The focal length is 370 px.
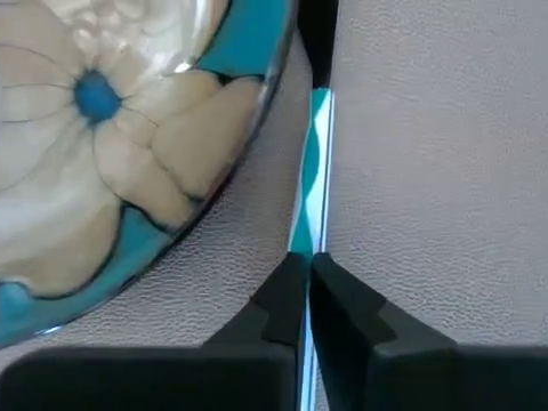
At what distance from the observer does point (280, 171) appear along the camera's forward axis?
12.5 centimetres

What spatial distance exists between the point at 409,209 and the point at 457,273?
2.7 cm

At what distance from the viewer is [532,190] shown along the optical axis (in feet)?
0.405

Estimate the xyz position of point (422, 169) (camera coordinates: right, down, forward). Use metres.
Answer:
(0.050, -0.012, 0.124)

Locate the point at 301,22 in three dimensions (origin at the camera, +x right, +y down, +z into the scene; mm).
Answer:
(9, -61, 123)

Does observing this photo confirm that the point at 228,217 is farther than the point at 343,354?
Yes

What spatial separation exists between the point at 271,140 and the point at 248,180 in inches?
0.61

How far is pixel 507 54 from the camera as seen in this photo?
124 mm

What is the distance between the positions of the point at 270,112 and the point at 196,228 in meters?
0.047

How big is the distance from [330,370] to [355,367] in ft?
0.059

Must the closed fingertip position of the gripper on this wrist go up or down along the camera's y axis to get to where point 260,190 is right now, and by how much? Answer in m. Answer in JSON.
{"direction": "up", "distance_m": 0.024}

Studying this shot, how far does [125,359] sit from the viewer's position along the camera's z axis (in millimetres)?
34

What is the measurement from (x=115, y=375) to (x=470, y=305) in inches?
4.81

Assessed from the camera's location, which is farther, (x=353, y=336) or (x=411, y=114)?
(x=411, y=114)

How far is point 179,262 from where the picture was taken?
126mm

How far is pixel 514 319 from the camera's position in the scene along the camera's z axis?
0.404 feet

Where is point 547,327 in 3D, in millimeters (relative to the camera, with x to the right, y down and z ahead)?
(92, 41, 123)

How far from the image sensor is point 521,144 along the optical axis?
12.4cm

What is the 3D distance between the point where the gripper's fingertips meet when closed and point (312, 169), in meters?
0.030

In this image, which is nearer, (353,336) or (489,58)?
(353,336)

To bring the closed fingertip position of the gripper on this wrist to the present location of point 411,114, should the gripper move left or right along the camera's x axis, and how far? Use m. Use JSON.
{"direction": "right", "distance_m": 0.036}

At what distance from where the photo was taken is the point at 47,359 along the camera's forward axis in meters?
0.033

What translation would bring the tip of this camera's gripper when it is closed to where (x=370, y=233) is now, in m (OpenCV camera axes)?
(0.022, -0.009, 0.015)

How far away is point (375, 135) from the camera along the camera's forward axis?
4.91 inches

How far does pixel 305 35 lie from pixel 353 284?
0.086 metres
